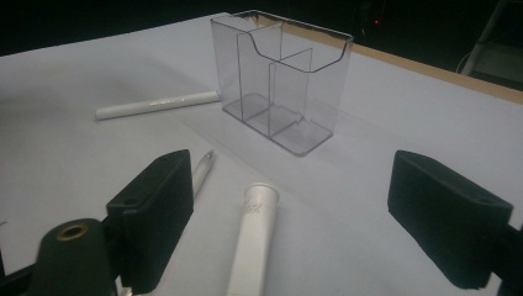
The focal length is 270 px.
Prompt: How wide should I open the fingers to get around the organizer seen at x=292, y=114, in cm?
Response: 13 cm

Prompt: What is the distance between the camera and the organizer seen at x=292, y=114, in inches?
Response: 9 in

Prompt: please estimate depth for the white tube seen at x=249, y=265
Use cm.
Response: 15 cm

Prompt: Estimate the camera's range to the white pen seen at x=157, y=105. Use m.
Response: 0.32 m

